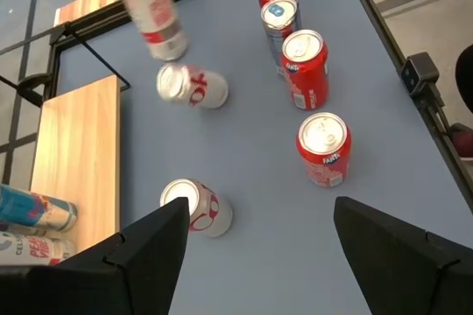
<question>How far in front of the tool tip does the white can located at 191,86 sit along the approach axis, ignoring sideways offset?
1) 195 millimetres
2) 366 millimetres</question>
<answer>2</answer>
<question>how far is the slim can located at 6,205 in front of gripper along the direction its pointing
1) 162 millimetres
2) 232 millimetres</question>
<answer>2</answer>
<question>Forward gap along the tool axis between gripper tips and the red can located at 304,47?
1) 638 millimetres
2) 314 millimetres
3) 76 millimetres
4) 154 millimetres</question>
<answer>2</answer>
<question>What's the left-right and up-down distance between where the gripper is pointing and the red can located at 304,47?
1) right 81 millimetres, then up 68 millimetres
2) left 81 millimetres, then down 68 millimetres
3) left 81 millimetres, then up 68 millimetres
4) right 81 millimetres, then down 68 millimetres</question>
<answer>1</answer>
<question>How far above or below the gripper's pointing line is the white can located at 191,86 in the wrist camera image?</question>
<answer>Up 12 millimetres.</answer>
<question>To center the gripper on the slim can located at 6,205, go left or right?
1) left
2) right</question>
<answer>1</answer>
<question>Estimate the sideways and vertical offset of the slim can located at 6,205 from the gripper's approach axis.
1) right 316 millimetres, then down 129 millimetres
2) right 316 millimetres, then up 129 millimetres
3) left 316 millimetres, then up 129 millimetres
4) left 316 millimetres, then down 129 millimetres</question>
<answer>4</answer>
